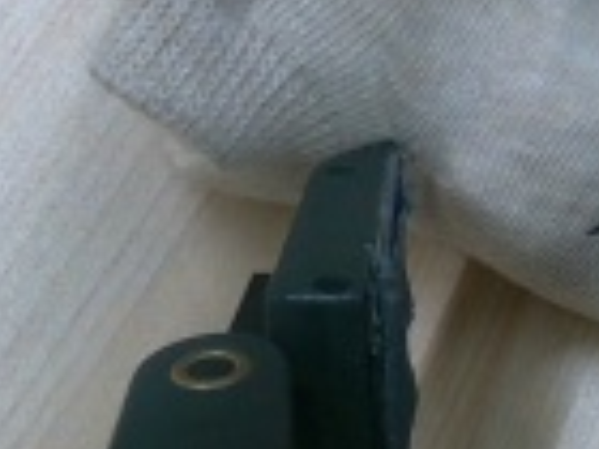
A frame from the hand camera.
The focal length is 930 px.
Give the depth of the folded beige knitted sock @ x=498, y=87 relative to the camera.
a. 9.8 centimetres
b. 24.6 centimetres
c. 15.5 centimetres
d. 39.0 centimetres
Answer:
a.
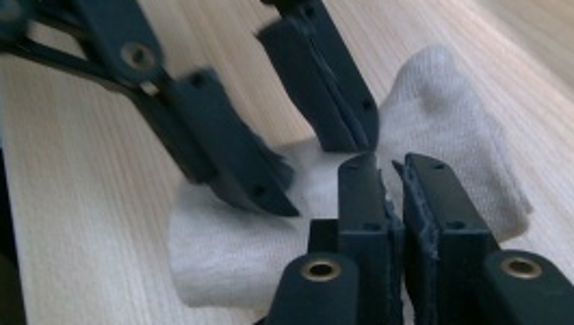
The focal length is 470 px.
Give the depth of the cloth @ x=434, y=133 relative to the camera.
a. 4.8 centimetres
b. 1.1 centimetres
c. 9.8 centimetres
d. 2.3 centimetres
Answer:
c.
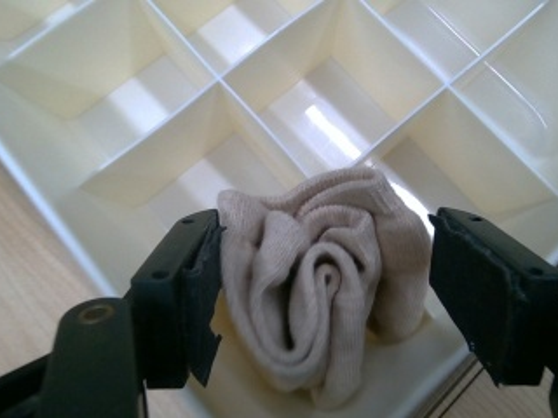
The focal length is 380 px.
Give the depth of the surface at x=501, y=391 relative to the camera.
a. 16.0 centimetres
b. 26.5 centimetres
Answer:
a.
